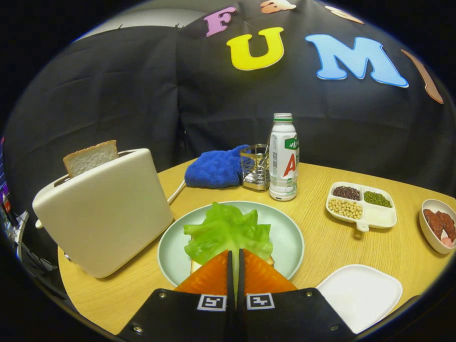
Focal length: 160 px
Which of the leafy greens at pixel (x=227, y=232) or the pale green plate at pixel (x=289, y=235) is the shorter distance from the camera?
leafy greens

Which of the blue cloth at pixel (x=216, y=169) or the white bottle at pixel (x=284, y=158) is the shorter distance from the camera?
white bottle

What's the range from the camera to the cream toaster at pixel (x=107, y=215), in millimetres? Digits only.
160

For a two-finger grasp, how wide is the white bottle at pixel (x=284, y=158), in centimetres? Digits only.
6.3

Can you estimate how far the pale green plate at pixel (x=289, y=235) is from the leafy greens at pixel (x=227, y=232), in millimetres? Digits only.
107

